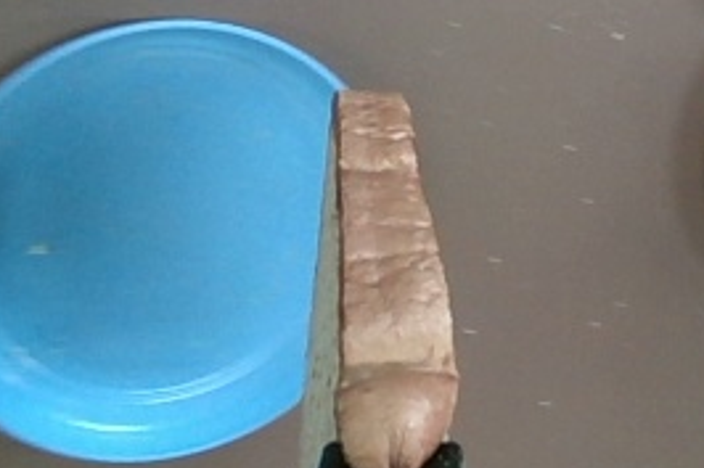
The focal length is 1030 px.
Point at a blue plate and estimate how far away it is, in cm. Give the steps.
Position in the image: (117, 223)
Edge pixels: (88, 458), (141, 25)
Apparent size = √((141 - 88)² + (458 - 25)²) = 436 px
Physical size ≈ 18.8 cm
Depth = focal length · physical size / apparent size = 1030 · 18.8 / 436 = 44.4 cm
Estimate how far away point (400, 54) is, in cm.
48.0
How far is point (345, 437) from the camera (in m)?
0.15
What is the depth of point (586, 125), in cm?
54.2
